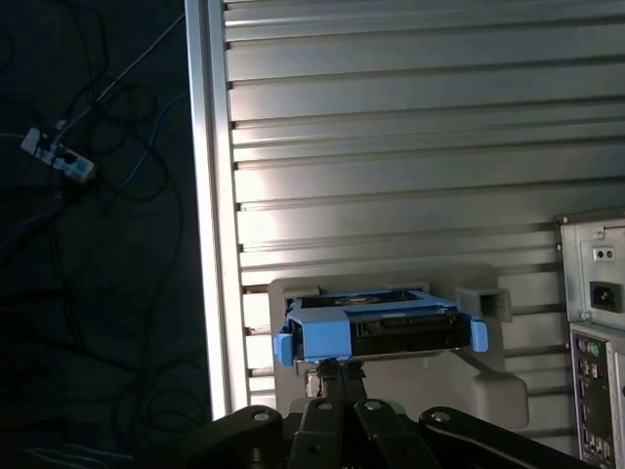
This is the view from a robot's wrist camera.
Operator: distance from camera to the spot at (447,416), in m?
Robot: Around 0.108 metres.
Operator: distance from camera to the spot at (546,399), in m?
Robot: Around 0.366 metres.
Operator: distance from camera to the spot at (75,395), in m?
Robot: Around 1.151 metres.
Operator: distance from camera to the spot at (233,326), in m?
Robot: Around 0.367 metres.
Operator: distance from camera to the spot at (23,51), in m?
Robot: Around 1.171 metres.
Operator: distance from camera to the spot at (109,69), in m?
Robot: Around 1.173 metres.
